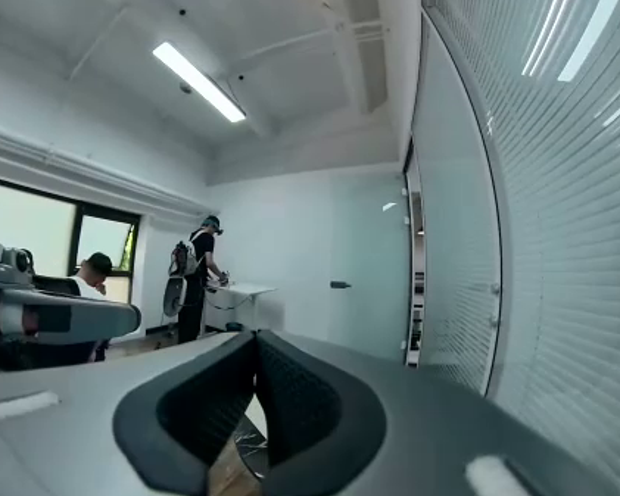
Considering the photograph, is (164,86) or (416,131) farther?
(164,86)

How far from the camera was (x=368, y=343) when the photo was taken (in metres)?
2.427

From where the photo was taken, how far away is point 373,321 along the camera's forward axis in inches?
95.97

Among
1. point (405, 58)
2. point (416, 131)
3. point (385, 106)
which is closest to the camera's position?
point (405, 58)

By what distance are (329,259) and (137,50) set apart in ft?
10.387

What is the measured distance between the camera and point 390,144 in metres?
2.664

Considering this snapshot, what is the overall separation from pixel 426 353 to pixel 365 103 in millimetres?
2792

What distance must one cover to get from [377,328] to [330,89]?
2.901m

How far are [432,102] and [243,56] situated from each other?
1.645 m

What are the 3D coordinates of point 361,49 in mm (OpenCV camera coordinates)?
(638, -2002, 1821)

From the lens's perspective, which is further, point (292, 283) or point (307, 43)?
point (292, 283)

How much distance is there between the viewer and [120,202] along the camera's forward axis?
2.100m

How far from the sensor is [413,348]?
2.535 meters

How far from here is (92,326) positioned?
0.105 m

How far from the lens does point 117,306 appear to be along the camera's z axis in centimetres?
12.5

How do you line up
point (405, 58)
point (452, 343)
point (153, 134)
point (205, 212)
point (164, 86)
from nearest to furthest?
point (452, 343)
point (405, 58)
point (164, 86)
point (153, 134)
point (205, 212)

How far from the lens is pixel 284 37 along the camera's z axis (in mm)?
1611

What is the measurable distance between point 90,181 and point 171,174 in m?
1.205

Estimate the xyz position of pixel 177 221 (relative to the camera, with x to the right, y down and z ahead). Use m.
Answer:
(-2.003, -0.381, 2.980)

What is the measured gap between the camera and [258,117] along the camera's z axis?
2.591 meters

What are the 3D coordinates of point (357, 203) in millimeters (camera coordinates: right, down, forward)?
(554, -502, 2583)

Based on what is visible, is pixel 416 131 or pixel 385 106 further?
pixel 385 106

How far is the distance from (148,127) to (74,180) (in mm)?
1244
